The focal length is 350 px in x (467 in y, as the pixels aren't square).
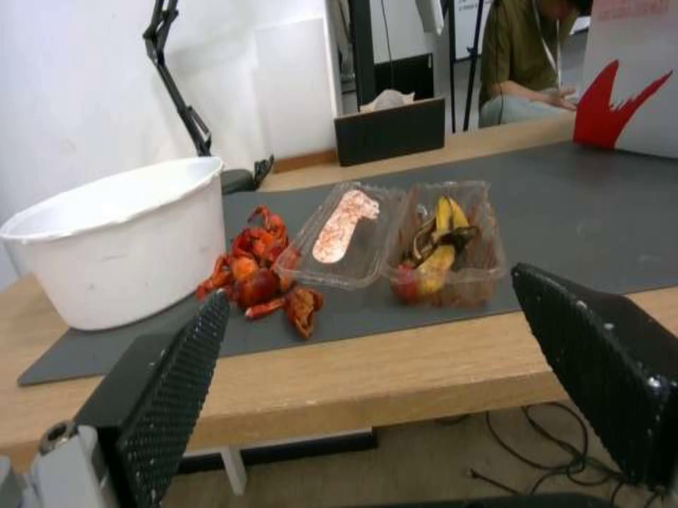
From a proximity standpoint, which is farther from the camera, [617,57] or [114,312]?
[617,57]

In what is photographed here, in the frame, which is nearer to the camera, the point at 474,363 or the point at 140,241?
the point at 474,363

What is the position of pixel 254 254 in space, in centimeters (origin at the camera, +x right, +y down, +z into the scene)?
(-9.9, -0.2, 40.7)

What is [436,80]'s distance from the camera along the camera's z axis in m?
2.545

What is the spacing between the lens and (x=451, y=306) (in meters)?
0.290

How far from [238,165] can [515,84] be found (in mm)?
1408

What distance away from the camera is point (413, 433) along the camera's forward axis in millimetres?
1160

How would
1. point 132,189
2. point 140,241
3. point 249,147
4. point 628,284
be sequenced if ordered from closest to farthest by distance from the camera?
point 628,284, point 140,241, point 132,189, point 249,147

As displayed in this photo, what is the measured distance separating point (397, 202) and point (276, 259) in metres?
0.161

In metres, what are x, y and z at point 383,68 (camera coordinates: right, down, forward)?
(0.344, -1.077, 2.601)

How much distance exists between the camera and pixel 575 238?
342mm

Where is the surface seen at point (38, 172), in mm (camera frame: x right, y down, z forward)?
(-780, -165, 882)

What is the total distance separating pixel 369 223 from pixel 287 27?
48.8 centimetres

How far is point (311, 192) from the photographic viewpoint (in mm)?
619

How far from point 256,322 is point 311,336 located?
6.1cm

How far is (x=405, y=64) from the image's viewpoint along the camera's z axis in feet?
8.434

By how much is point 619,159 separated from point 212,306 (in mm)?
606

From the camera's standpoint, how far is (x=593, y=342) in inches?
3.25

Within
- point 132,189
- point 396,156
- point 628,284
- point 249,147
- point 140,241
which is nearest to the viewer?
point 628,284

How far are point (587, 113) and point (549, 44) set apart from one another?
51.68 inches

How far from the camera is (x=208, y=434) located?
243mm

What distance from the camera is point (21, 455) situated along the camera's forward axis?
0.831 feet

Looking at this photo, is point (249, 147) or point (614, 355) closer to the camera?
point (614, 355)
